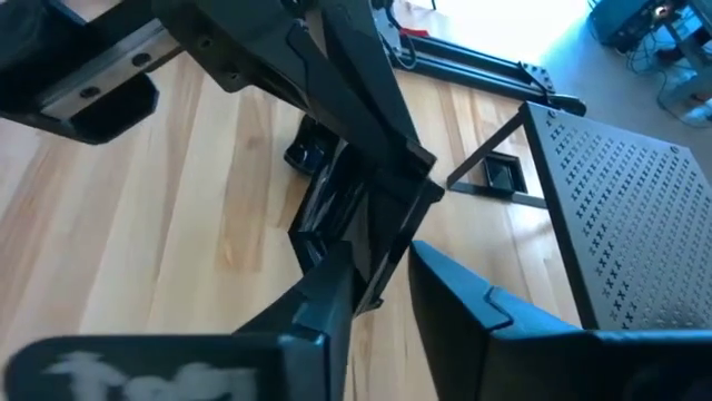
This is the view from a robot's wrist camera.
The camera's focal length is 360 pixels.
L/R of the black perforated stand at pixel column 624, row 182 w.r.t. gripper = right
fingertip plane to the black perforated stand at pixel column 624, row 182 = 23 centimetres
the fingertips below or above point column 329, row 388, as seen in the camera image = above
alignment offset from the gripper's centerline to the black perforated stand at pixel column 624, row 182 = right: 24 centimetres; down: 5 centimetres
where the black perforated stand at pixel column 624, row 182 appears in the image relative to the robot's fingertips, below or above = above
